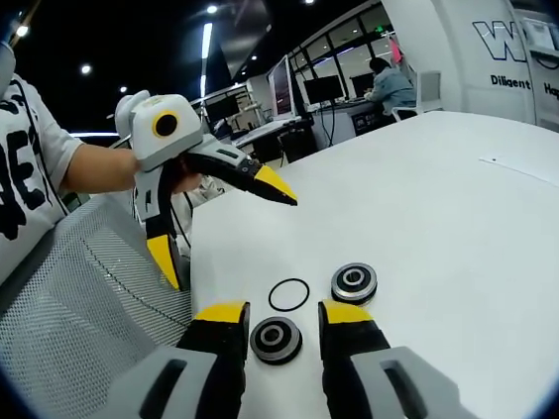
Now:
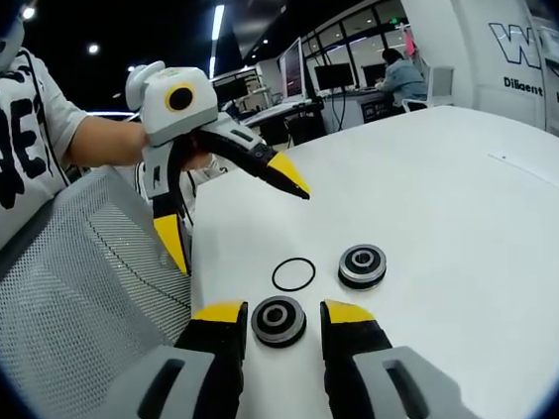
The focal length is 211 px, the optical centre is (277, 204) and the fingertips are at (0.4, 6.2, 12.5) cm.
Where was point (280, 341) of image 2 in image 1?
[277, 359]
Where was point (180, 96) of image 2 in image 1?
[166, 122]
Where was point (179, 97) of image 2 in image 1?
[165, 123]
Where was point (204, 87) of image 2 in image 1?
[188, 113]
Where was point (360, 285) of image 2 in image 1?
[352, 302]
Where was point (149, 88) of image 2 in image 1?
[136, 117]
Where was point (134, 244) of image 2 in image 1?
[133, 268]
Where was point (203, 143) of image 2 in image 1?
[192, 165]
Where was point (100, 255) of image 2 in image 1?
[102, 281]
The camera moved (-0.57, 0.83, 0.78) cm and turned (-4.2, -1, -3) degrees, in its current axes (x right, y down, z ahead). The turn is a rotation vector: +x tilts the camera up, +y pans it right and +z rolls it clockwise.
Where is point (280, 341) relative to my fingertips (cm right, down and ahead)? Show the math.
In image 1: (277, 359)
Lens distortion: too large to triangulate
Depth ≈ 13.0 cm
Right of the camera ≈ 0.2 cm
Down from the camera ≈ 10.0 cm
Offset = (right, down, depth) − fingertips = (0.2, 10.0, 13.0) − (0.4, 6.2, 12.5) = (-0.2, 3.8, 0.5) cm
Is that point where the fingertips would close? no
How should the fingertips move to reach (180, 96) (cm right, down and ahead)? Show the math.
In image 1: (166, 122)
Lens distortion: too large to triangulate
Depth ≈ 15.3 cm
Right of the camera ≈ -8.5 cm
Down from the camera ≈ -9.5 cm
Offset = (right, down, depth) − fingertips = (-8.5, -9.5, 15.3) − (0.4, 6.2, 12.5) = (-8.9, -15.7, 2.8) cm
Is that point where the fingertips would close? no
